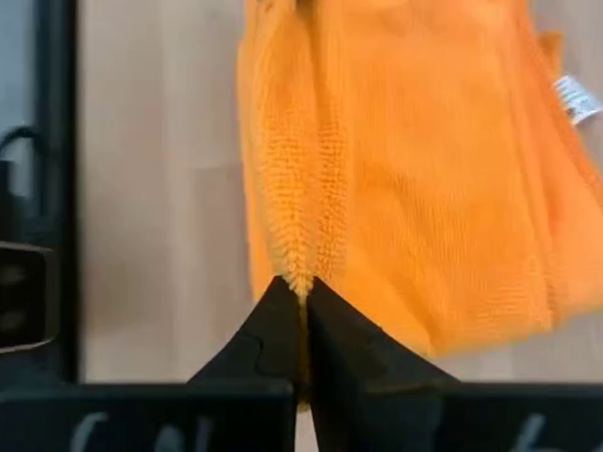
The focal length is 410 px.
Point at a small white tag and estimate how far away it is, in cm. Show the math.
Position in the image: (583, 106)
Edges: (567, 75), (588, 115)
Apparent span = sqrt((588 - 567)^2 + (115 - 75)^2) = 45 px
Physical span ≈ 2.0 cm
Distance = focal length * physical span / apparent span = 410 * 2.0 / 45 = 18.2 cm
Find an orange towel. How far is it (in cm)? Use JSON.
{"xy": [430, 199], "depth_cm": 17.7}
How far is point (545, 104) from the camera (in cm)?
17.6
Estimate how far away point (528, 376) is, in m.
0.171
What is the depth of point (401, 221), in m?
0.178
